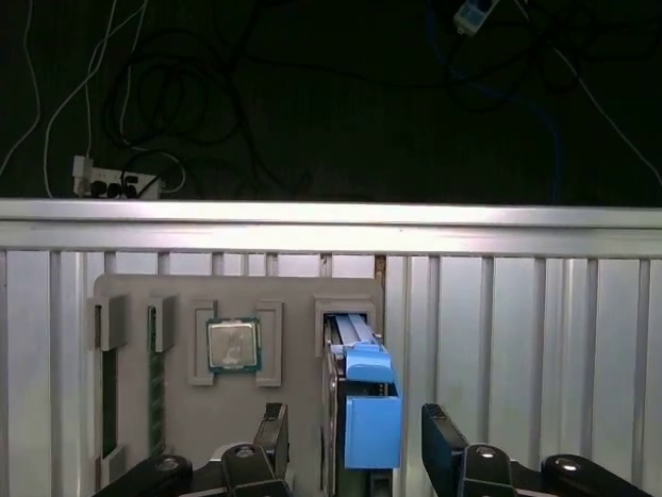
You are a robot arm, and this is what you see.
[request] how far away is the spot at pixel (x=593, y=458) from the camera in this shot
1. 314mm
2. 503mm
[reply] 1
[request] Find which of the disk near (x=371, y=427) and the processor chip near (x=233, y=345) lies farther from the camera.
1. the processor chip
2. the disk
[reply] 1
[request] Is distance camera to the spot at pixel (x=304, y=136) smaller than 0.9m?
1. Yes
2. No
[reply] 2
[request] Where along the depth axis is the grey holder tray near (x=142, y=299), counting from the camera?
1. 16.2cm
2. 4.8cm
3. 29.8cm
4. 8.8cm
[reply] 3
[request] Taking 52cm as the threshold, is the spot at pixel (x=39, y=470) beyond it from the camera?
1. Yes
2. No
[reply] 2
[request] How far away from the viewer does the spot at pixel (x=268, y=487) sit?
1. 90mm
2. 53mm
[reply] 1
